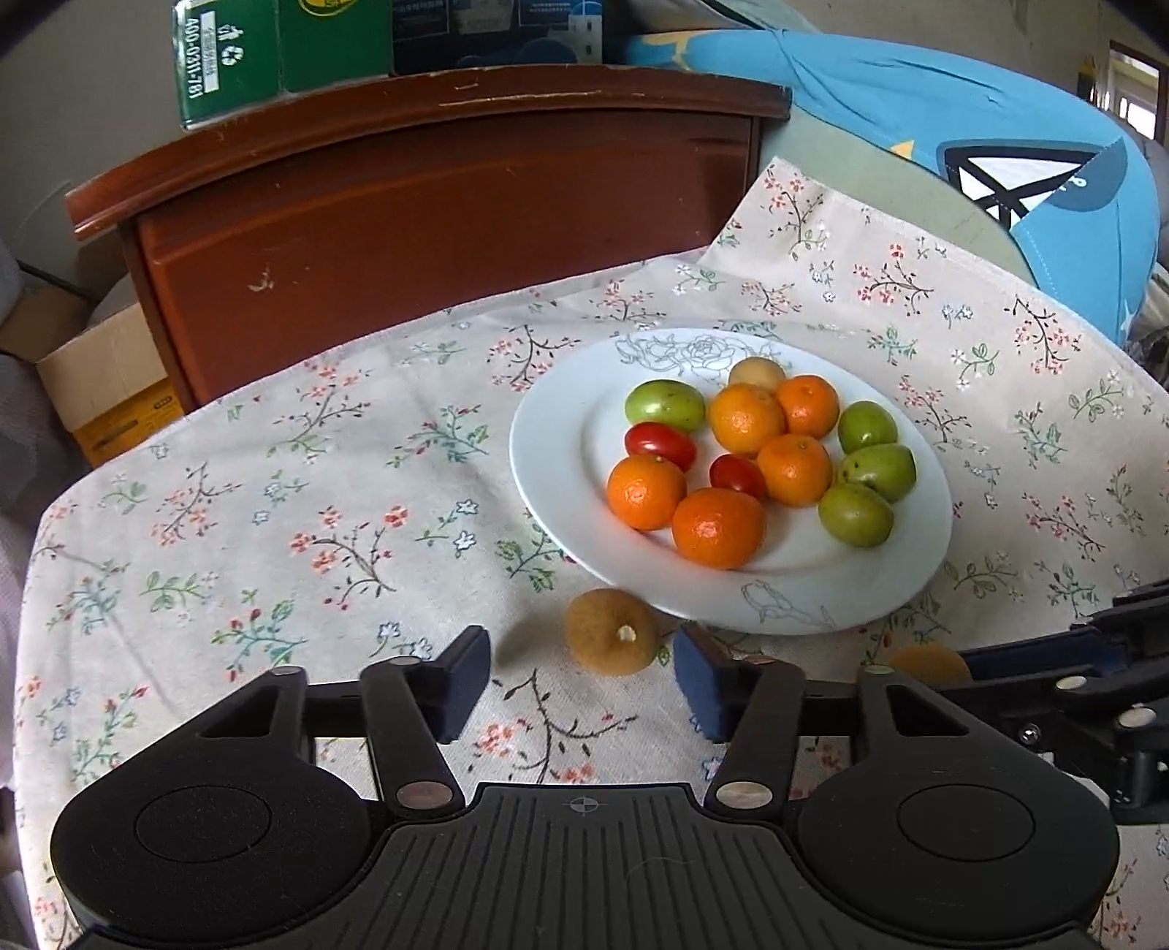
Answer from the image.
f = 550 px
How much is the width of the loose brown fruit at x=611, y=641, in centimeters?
3.0 centimeters
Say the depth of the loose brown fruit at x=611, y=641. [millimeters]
154 millimeters
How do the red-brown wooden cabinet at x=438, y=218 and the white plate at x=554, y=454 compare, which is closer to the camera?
the white plate
